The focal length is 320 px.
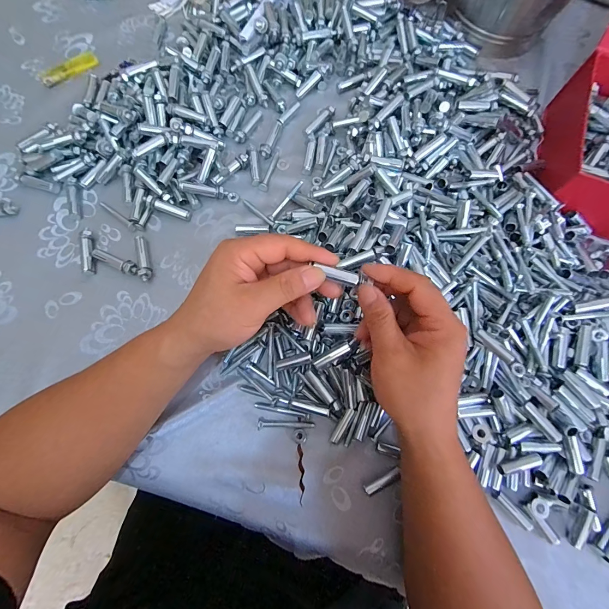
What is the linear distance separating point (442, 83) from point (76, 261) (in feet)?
1.659

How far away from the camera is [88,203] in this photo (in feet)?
1.256

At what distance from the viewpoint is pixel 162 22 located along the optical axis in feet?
1.512

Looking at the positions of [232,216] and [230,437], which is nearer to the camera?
[230,437]

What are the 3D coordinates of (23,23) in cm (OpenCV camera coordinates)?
(-40.0, -40.0, 45.7)

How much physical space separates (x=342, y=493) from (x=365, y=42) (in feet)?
1.845

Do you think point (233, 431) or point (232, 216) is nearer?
point (233, 431)

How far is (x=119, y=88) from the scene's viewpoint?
1.304 ft

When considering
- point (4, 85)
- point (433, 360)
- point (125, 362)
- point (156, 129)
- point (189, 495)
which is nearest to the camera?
point (433, 360)

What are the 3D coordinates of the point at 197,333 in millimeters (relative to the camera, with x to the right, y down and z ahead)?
(-81, 22, 244)

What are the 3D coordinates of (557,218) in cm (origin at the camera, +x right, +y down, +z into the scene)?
(27.7, -9.4, 35.2)

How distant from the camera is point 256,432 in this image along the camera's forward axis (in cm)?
32.0

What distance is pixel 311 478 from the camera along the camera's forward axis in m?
0.309

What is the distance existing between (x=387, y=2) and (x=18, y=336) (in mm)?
631

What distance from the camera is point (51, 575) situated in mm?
873

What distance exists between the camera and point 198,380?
334 millimetres

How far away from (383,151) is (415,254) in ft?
0.505

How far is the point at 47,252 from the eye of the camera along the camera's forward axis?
365 mm

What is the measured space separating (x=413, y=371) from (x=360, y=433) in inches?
4.59

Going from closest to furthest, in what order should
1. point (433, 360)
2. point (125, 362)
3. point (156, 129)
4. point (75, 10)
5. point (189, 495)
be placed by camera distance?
point (433, 360)
point (125, 362)
point (189, 495)
point (156, 129)
point (75, 10)

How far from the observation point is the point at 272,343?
0.334 m

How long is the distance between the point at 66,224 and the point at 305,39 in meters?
0.393

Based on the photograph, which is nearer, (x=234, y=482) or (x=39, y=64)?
(x=234, y=482)
